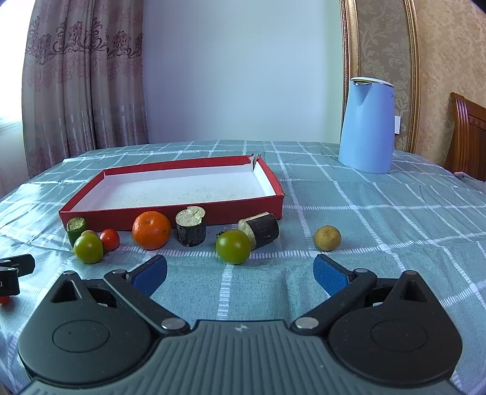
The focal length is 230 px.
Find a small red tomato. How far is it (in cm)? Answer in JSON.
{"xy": [110, 239], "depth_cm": 22.9}
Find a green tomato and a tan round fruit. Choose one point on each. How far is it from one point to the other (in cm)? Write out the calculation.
Green tomato: pixel (233, 244), depth ≈ 21.3 cm
Tan round fruit: pixel (326, 236), depth ≈ 23.0 cm
Difference across the image ≈ 9.9 cm
Depth difference = 23.0 - 21.3 = 1.7 cm
Distance = sqrt(difference across the image^2 + depth difference^2) = sqrt(9.9^2 + 1.7^2) = 10.0 cm
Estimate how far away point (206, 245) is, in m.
0.25
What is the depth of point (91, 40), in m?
0.79
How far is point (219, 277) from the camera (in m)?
0.19
